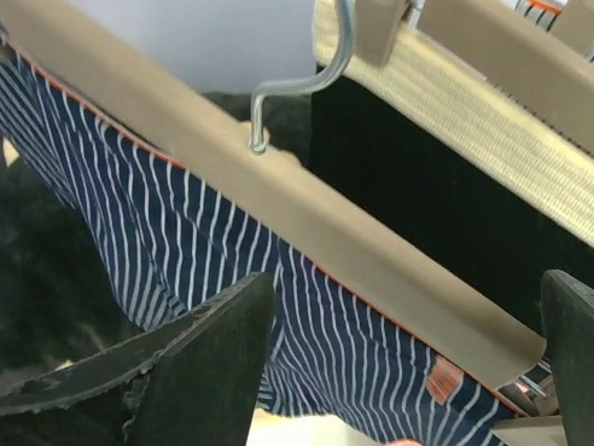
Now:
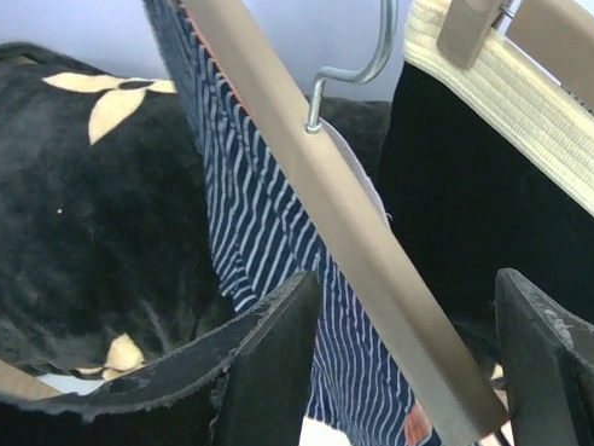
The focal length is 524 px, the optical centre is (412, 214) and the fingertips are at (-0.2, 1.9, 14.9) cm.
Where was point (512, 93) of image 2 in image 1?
[432, 87]
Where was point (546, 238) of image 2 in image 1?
[487, 227]
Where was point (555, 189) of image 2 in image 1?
[488, 179]
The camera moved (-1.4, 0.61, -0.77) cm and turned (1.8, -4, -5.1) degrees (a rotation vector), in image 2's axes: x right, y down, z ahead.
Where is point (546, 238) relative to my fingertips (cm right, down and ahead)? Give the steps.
In image 1: (487, 227)
Lens distortion: small
Without the rotation = (487, 227) rotated by (-1.8, 4, 5.1) degrees = (523, 252)
Shift in x = 523 - 546 = -23 px
Pixels from centre = 523 - 412 = 111 px
Depth = (focal length · move right - pixels from centre · move ahead) / shift = (524 · (-1.4) - 111 · (-0.77)) / (-23) = (-733.6 - (-85.47)) / (-23) = -648.13 / (-23) = 28.2 cm
Right of the camera = (x - centre x) · depth / focal length = (546 - 412) · 28.2 / 524 = 7.2 cm
Down from the camera = (y - centre y) · depth / focal length = (238 - 214) · 28.2 / 524 = 1.3 cm
Offset = (right, down, depth) - fingertips = (7.2, 1.3, 28.2) - (-0.2, 1.9, 14.9) = (7.4, -0.6, 13.3) cm
Would closing now pinch that exact spot? no
